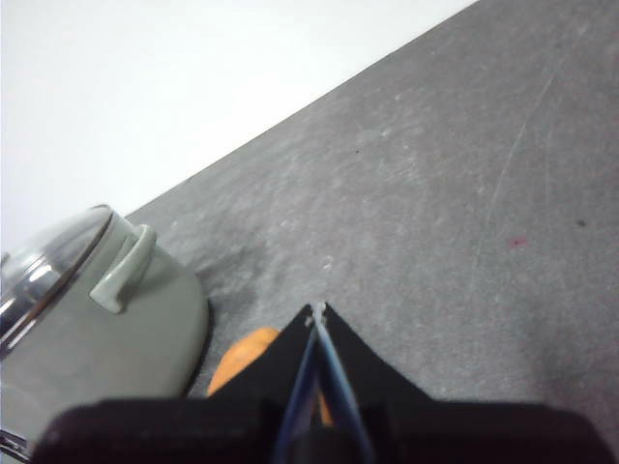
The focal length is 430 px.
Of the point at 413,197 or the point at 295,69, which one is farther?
the point at 295,69

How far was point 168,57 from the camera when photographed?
766mm

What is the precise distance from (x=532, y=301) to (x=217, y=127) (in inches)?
28.42

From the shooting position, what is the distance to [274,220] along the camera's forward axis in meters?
0.519

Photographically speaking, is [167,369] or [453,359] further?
[167,369]

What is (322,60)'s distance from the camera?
747mm

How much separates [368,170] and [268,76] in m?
0.395

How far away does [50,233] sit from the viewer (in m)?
0.447

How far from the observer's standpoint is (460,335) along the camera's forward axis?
0.831 ft

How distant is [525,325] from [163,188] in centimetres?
85.6

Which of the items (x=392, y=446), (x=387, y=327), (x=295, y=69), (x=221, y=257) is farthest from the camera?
(x=295, y=69)

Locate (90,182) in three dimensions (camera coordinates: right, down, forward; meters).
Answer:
(-0.492, -0.106, 0.951)

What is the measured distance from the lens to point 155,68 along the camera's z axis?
781mm

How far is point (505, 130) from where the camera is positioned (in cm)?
37.2

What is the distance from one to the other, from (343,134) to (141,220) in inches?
20.56

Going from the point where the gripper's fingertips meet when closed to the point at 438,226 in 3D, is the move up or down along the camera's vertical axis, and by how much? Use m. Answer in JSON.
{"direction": "up", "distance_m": 0.029}

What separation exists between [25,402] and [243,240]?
288mm

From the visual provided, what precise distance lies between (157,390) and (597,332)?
29.0 centimetres

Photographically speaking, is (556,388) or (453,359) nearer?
(556,388)

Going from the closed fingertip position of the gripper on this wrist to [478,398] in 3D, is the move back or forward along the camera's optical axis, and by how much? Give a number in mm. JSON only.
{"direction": "forward", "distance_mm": 88}

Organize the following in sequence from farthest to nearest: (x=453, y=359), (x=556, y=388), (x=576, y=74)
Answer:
(x=576, y=74), (x=453, y=359), (x=556, y=388)

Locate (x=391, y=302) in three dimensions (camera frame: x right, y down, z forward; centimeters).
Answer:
(5.2, 5.0, 30.6)

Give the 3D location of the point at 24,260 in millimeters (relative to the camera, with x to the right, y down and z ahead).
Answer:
(-297, 30, 444)

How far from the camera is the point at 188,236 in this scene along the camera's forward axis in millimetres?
665

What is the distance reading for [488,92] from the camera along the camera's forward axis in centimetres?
43.5

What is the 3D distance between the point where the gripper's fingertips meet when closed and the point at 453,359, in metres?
0.143

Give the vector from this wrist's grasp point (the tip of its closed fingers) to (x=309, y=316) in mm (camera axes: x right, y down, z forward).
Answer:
(-2, -3, -16)
